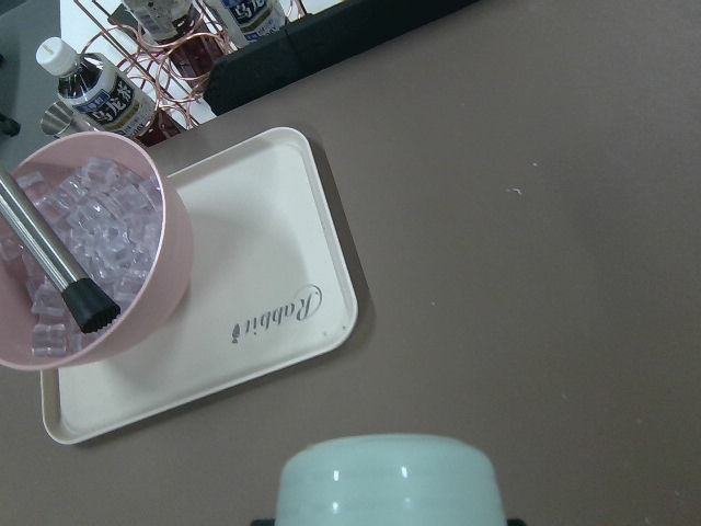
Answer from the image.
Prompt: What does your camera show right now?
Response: A pink bowl of clear ice-like cubes with a metal, black-tipped stick sits partly over a white tray on a brownish-grey surface, with bottles in a copper-coloured wire rack behind and a pale mint object at the bottom edge.

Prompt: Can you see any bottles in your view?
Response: Yes, near the top left.

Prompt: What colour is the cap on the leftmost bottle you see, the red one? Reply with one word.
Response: White

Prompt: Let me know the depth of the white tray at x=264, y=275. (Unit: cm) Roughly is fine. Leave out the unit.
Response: 45

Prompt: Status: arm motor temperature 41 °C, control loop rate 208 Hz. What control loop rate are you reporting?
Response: My control loop rate is 208 Hz.

